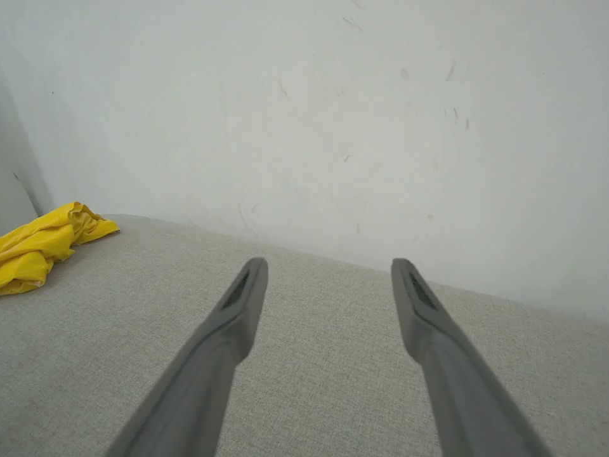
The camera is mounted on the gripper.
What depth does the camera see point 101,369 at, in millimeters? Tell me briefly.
Measured from the camera, point 101,369 is 281 mm away.
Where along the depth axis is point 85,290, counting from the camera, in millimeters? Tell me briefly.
Seen from the camera, point 85,290 lies at a depth of 395 mm.
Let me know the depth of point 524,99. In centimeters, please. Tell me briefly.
From the lens, point 524,99 is about 39.6 cm away.
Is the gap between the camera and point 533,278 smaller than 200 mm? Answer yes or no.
No.
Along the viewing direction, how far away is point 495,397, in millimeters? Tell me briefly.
The estimated depth of point 495,397 from the camera is 56 mm.
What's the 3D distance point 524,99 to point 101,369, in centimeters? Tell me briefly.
The vector from point 524,99 to point 101,369 has a length of 57.0 cm.
